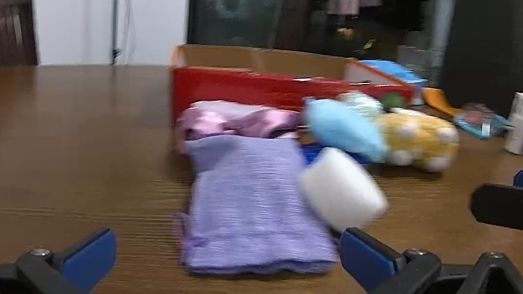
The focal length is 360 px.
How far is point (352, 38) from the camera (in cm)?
350.6
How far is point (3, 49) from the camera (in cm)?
86.2
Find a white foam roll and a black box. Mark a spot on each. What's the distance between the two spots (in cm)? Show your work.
White foam roll: at (342, 195), depth ~ 22.7 cm
Black box: at (493, 39), depth ~ 54.3 cm
Gap across the image ~ 50.8 cm
Depth gap = 54.3 - 22.7 = 31.6 cm
Total distance = sqrt(gap across the image**2 + depth gap**2) = sqrt(50.8**2 + 31.6**2) = 59.8 cm
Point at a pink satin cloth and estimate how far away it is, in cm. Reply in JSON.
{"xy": [235, 120], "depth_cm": 32.8}
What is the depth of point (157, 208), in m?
0.26
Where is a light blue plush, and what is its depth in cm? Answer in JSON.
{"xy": [342, 130], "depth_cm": 29.4}
